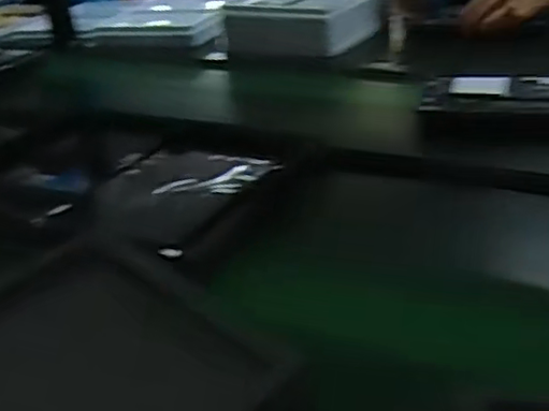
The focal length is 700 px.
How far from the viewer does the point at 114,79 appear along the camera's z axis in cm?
146.9

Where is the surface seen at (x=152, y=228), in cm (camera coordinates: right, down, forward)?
(-11.8, 2.2, 67.3)

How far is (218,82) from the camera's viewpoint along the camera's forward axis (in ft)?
4.72

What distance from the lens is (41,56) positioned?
1444 millimetres

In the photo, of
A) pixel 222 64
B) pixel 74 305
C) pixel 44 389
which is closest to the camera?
pixel 44 389

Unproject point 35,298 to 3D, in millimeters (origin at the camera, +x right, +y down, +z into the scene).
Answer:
(-211, 83, 618)

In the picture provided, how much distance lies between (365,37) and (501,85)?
1.339 feet

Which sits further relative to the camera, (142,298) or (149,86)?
(149,86)

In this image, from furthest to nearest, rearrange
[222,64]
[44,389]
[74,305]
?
[222,64] > [74,305] > [44,389]

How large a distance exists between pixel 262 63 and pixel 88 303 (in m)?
0.82

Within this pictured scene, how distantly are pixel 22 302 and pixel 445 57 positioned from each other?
1.08 m

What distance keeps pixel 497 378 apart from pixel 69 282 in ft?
1.24

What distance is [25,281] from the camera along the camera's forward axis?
0.63 metres

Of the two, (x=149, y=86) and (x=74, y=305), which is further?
(x=149, y=86)

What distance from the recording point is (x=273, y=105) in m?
1.38

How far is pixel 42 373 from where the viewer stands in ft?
1.84

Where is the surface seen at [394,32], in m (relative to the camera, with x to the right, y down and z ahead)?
(0.261, -0.375, 1.500)

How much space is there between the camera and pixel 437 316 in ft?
2.06

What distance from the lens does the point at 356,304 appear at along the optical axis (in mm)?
644

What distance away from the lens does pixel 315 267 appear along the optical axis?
67.3cm

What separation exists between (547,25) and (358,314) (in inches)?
33.43

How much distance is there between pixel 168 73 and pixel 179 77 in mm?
27

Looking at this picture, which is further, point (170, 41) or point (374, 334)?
point (170, 41)
